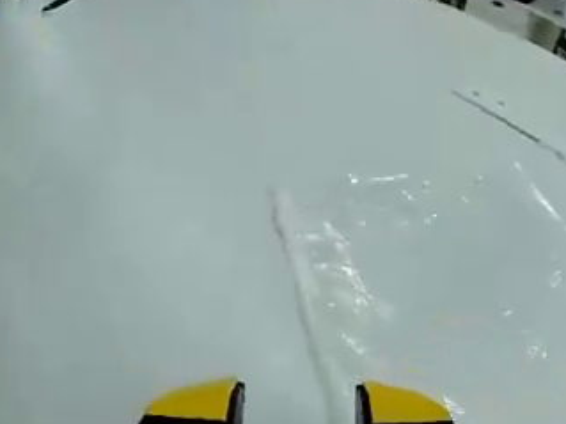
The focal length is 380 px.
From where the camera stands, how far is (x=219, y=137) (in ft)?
0.929

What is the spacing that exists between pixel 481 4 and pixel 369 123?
2.062 meters

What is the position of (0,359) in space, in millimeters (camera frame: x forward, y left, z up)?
(138, 143, -74)

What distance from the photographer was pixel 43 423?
12.2 centimetres

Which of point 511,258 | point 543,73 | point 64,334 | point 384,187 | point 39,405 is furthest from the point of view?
point 543,73

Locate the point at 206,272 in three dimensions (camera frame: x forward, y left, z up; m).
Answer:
(0.192, 0.040, -0.032)

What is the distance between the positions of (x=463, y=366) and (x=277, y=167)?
175 millimetres

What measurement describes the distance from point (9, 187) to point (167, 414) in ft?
0.783

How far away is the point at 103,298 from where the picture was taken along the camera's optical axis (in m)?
0.174

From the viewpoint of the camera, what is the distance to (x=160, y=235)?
0.684ft

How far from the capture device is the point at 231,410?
8.5 centimetres

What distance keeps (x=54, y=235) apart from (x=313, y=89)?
0.269m

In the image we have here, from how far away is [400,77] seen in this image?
0.407m

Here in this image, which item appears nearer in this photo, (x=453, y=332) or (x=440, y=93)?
(x=453, y=332)

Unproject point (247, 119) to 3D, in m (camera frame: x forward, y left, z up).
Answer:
(0.304, 0.030, 0.076)

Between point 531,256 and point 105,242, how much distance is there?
0.272m

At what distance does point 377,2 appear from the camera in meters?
0.736

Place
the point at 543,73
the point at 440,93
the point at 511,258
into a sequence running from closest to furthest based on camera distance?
the point at 511,258 → the point at 440,93 → the point at 543,73

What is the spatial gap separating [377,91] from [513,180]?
6.63 inches

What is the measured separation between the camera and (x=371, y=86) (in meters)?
0.376

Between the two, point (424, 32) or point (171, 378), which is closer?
point (171, 378)

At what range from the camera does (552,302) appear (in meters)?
0.186

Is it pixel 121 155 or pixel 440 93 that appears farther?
pixel 440 93
